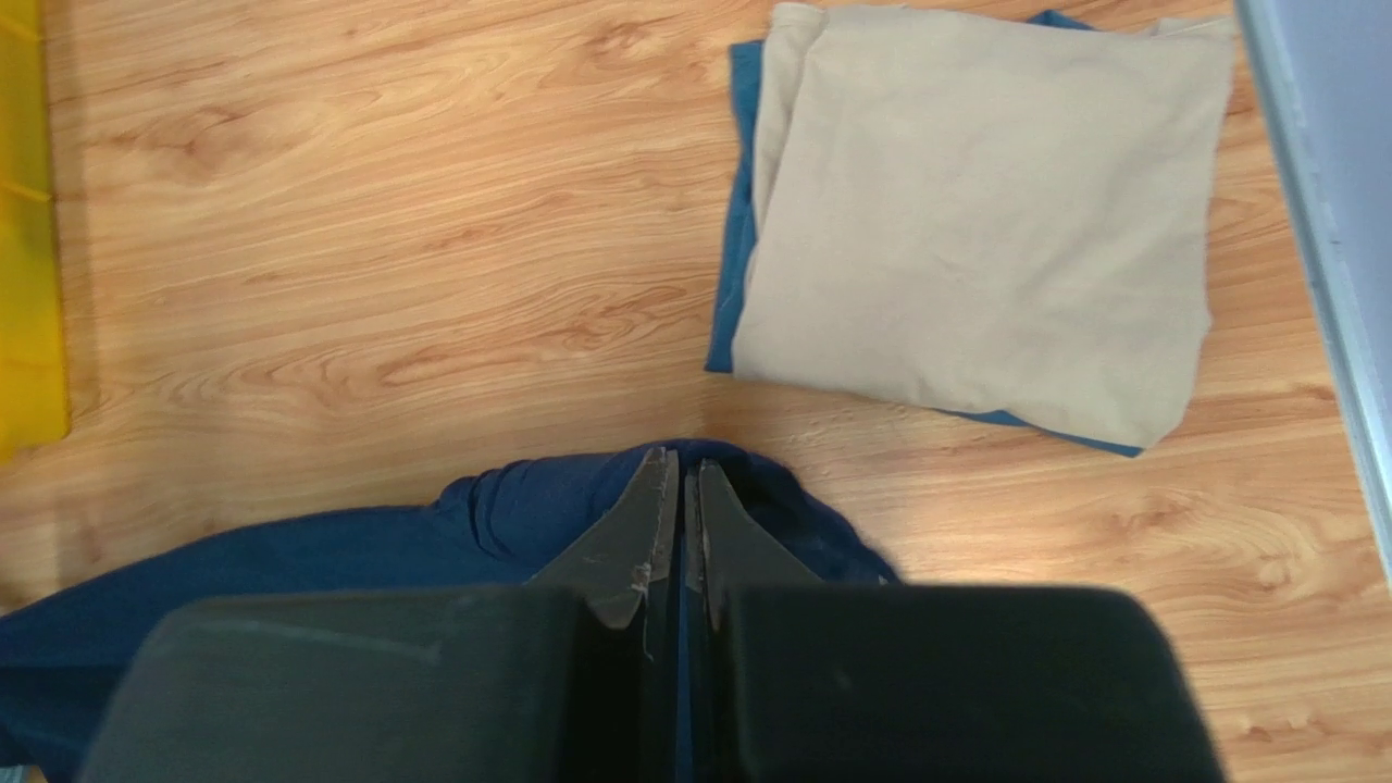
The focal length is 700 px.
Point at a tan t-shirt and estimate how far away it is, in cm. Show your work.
Location: (981, 228)
Opposite edges: (730, 203), (1206, 239)
Apparent size = sqrt((1206 - 730)**2 + (239 - 203)**2) = 477 px
Physical size ~ 24.8 cm
Depth = focal length * physical size / apparent size = 700 * 24.8 / 477 = 36.4 cm
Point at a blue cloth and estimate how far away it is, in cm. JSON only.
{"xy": [732, 310], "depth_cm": 40.5}
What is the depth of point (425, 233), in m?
0.465
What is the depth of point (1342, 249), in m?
0.381
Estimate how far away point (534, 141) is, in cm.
45.9
